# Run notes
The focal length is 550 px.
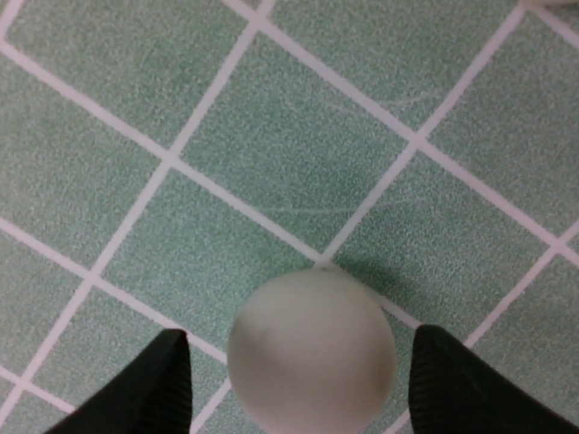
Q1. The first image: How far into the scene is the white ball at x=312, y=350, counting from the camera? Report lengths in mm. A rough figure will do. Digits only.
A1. 113

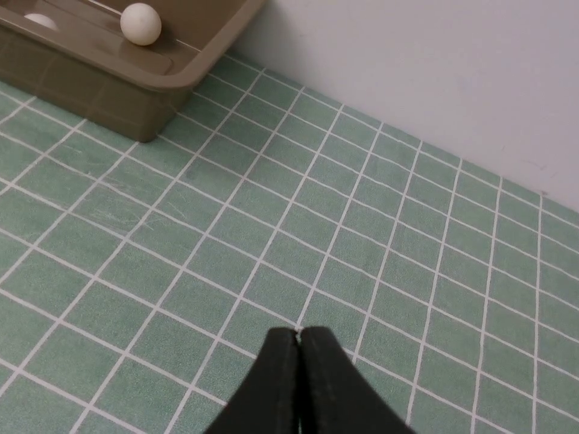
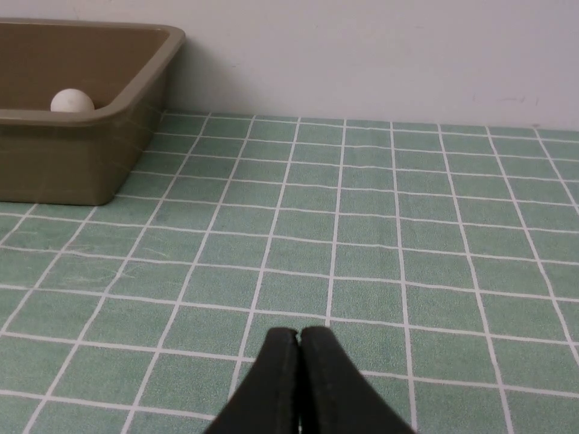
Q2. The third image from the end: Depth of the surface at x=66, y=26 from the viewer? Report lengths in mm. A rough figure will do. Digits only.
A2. 128

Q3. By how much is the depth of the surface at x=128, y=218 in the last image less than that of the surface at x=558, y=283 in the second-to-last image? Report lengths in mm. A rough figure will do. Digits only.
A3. 102

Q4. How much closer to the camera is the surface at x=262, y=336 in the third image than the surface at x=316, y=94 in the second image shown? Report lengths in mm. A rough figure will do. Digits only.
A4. 289

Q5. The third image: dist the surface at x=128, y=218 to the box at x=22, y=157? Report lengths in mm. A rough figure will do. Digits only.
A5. 87

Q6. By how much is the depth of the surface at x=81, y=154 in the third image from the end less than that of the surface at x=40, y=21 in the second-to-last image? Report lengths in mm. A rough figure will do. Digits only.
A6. 405

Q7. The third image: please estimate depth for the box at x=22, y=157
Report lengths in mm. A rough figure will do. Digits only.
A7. 402

